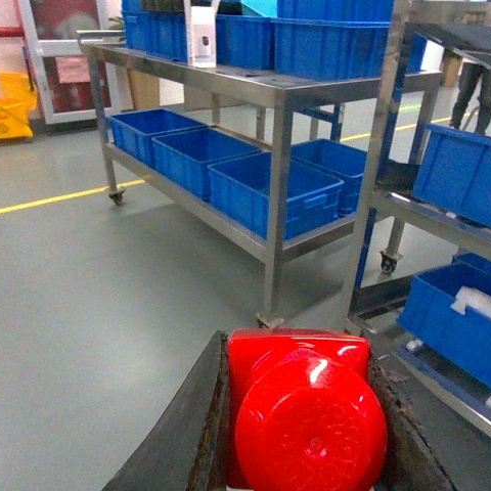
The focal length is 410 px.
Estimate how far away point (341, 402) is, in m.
0.071
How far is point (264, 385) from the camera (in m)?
0.077
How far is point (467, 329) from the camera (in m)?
1.078
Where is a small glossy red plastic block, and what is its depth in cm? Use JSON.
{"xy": [307, 414], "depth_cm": 6.9}
